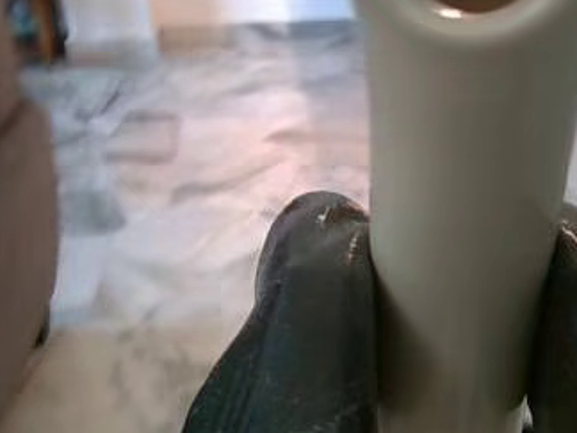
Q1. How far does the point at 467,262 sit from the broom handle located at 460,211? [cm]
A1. 0.6 centimeters

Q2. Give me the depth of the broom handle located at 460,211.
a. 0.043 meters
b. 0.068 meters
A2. b. 0.068 meters

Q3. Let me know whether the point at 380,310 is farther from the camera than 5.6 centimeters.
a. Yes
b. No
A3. a. Yes

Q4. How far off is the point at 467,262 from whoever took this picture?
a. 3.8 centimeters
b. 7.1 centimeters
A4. b. 7.1 centimeters

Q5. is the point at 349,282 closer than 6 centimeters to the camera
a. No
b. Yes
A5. a. No

